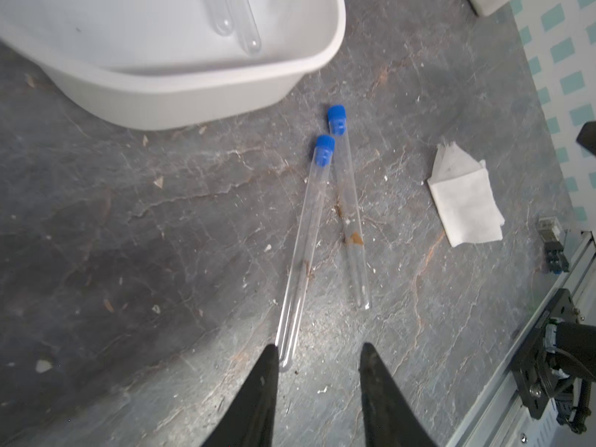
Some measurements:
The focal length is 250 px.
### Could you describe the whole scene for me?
Two clear tubes with blue caps lie on a dark, marbled surface beside a white tub that has more clear tubes inside. A folded white cloth or napkin lies off to the right, and dark gripper fingers reach in from the bottom. Some dark equipment and a pale patterned panel are visible along the right side.

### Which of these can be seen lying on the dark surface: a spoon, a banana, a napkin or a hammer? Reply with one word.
Napkin

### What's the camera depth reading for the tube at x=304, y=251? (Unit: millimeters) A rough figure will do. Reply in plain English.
Roughly 187 mm from the viewpoint.

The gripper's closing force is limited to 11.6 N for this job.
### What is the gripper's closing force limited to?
The gripper's closing force is limited to 11.6 N.

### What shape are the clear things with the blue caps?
Long, thin cylinders

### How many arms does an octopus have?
An octopus has eight arms.

